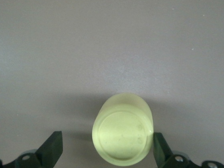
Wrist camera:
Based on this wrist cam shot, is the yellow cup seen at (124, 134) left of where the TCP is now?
No.

